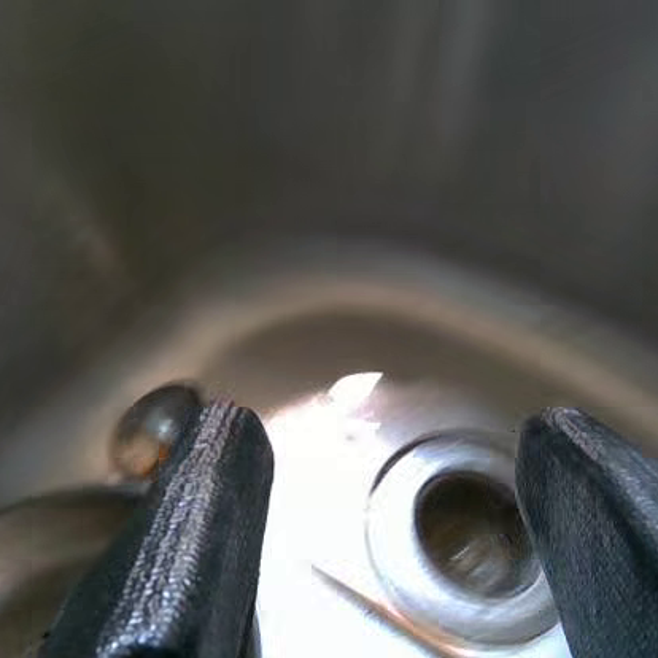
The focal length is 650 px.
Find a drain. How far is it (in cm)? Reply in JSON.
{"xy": [455, 563], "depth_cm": 30.9}
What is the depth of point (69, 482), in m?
0.282
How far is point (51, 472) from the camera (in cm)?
27.9
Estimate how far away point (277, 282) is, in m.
0.352
